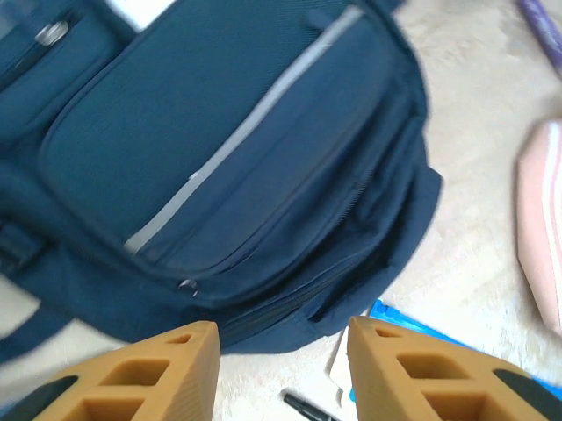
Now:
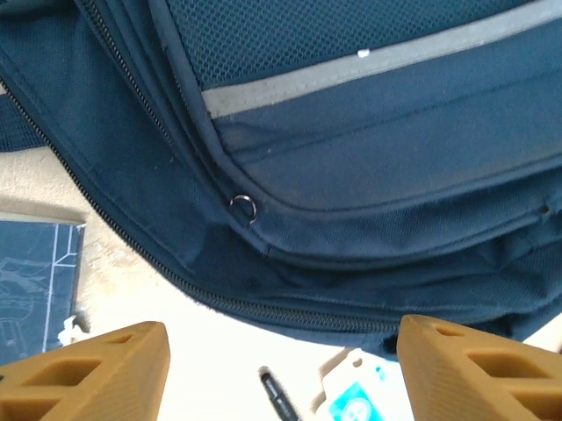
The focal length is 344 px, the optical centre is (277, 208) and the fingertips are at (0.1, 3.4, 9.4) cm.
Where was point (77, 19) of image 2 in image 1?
[59, 245]
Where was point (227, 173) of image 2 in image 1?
[159, 274]
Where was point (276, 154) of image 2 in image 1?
[178, 250]
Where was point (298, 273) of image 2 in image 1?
[243, 307]
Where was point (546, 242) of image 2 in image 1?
[376, 199]
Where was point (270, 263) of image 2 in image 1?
[223, 311]
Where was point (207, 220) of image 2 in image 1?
[179, 309]
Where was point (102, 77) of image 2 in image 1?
[82, 266]
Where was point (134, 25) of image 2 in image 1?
[86, 232]
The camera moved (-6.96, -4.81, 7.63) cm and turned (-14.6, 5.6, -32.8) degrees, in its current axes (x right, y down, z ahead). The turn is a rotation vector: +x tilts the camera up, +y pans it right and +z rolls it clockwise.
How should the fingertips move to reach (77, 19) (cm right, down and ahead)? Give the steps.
Match in image 1: (59, 245)
Lens distortion: small, but the point shifts too little to triangulate reliably
Depth by eye: about 13.8 cm
Right of the camera = (x - centre x) * depth / focal length = (77 - 277) * 13.8 / 344 = -8.0 cm
Down from the camera = (y - centre y) * depth / focal length = (19 - 208) * 13.8 / 344 = -7.6 cm
Offset = (right, down, depth) - fingertips = (-8.0, -7.6, 13.8) - (0.1, 3.4, 9.4) = (-8.1, -11.0, 4.4) cm
Between the fingers? no
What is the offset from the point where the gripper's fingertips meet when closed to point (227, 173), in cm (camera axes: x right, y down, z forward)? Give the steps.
Match in image 1: (159, 274)
Lens distortion: small
Corrected for the turn = (159, 274) rotated by (14.6, -5.6, 32.8) degrees = (127, 103)
Disparity in x = 127 - 227 = -100 px
Pixels from centre = 127 - 277 = -150 px
Depth = (focal length * move right - pixels from centre * move ahead) / disparity = (344 * (-6.96) - (-150) * 7.63) / (-100) = (-2394.24 - (-1144.5)) / (-100) = -1249.74 / (-100) = 12.5 cm
Right of the camera = (x - centre x) * depth / focal length = (227 - 277) * 12.5 / 344 = -1.8 cm
Down from the camera = (y - centre y) * depth / focal length = (173 - 208) * 12.5 / 344 = -1.3 cm
Offset = (right, down, depth) - fingertips = (-1.8, -1.3, 12.5) - (0.1, 3.4, 9.4) = (-1.9, -4.7, 3.1) cm
Between the fingers? no
